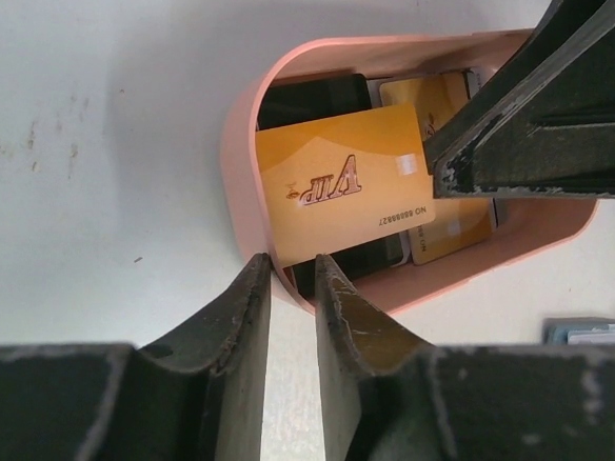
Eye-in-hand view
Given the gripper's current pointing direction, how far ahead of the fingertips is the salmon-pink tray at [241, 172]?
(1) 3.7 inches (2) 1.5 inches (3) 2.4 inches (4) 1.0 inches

4

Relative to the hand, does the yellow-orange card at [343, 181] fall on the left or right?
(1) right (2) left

1

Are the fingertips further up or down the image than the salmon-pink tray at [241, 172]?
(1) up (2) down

2

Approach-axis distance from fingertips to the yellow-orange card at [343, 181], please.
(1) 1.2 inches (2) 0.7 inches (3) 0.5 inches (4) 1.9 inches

4

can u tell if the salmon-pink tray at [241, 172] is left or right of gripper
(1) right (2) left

2

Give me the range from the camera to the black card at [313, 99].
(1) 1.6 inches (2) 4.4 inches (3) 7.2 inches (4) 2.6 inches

3

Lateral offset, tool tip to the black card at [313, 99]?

0.3 inches right

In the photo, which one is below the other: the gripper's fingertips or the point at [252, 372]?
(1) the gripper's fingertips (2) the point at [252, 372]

2

